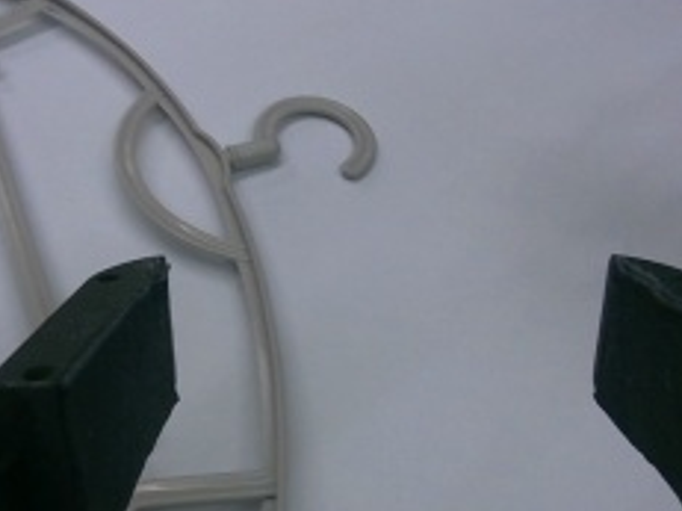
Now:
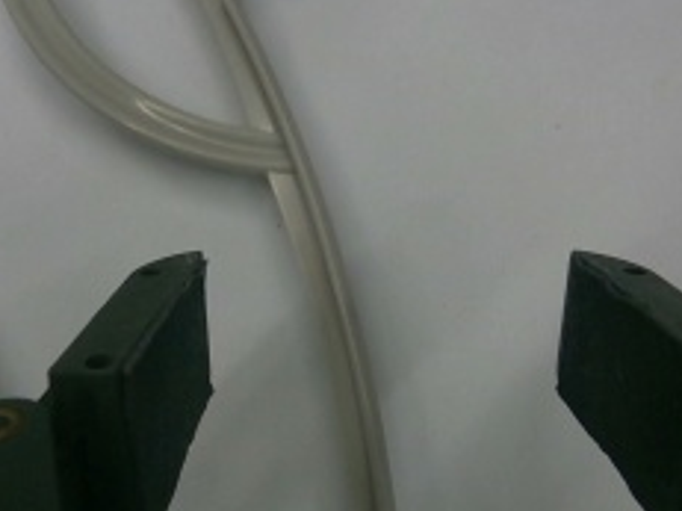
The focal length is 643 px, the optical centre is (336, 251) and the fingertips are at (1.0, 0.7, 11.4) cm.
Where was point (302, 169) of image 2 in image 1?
[256, 262]
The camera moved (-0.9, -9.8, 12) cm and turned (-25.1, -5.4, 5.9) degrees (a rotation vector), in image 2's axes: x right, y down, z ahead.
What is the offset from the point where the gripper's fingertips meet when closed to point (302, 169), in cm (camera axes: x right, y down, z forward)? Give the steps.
Match in image 1: (256, 262)
Lens distortion: small
Without the rotation = (256, 262) rotated by (25.1, 5.4, -5.9) degrees = (299, -29)
Disparity in y = -29 − 169 = -198 px
Pixels from centre = -29 − 251 = -280 px
Depth = (focal length × move down − pixels from centre × move ahead) / disparity = (643 × (-9.8) − (-280) × 12) / (-198) = (-6301.4 − (-3360)) / (-198) = -2941.4 / (-198) = 14.9 cm
Right of the camera = (x − centre x) × depth / focal length = (302 − 336) × 14.9 / 643 = -0.8 cm
Down from the camera = (y − centre y) × depth / focal length = (169 − 251) × 14.9 / 643 = -1.9 cm
From the fingertips = (right, down, depth) − fingertips = (-0.8, -1.9, 14.9) − (1.0, 0.7, 11.4) = (-1.8, -2.6, 3.5) cm
Between the fingers? no
